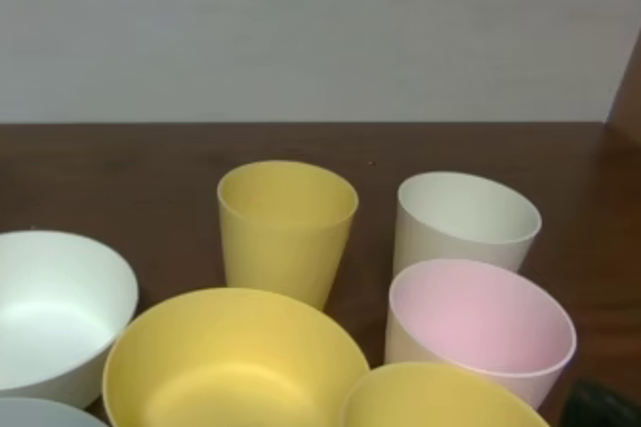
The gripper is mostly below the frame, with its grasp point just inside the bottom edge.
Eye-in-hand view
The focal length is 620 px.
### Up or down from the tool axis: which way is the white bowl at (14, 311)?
down

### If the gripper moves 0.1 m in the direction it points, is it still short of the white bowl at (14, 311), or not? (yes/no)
yes

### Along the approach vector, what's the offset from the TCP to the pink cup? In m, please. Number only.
0.183

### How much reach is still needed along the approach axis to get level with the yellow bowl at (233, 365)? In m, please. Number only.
0.194

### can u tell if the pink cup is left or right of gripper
right

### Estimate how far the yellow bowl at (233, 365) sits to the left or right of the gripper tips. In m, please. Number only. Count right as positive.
-0.011

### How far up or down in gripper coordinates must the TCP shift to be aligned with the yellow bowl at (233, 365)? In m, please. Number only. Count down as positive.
0.149

